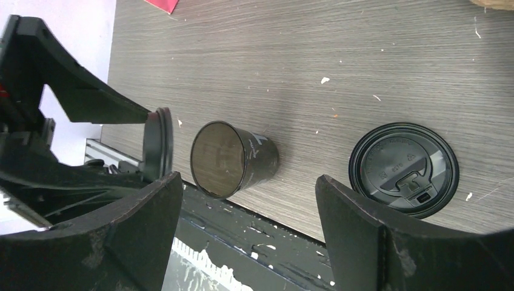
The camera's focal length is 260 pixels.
| the black lid distance (gripper tips) (mm) | 180 |
